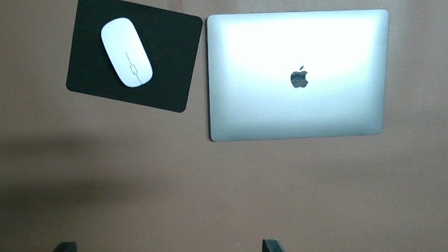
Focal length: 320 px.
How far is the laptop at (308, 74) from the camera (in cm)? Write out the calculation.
True span ≈ 30.1 cm
Endpoints: (209, 78), (385, 72)
Span in pixels = √((385 - 209)² + (78 - 72)²) = 176 px
Distance from the camera = focal length × true span / span in pixels = 320 × 30.1 / 176 = 54.7 cm
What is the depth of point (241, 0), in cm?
51.4
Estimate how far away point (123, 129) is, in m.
0.55
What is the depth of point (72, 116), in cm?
53.9
